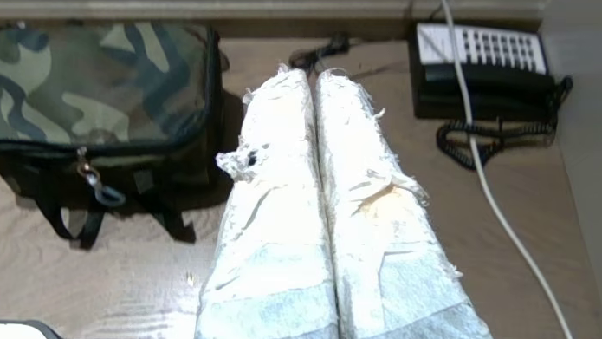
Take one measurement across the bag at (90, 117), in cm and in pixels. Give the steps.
Real size ≈ 31.4 cm
Edges: (90, 23), (90, 246)
Apparent size = 246 − 23 = 223 px
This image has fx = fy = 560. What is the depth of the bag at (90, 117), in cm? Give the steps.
Distance = focal length × real size ÷ apparent size = 560 × 31.4 ÷ 223 = 78.9 cm
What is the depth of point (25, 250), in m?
0.798
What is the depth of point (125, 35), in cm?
75.8
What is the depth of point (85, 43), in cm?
75.7
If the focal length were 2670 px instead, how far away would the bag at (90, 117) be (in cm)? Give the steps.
Distance = focal length × real size ÷ apparent size = 2670 × 31.4 ÷ 223 = 376.0 cm
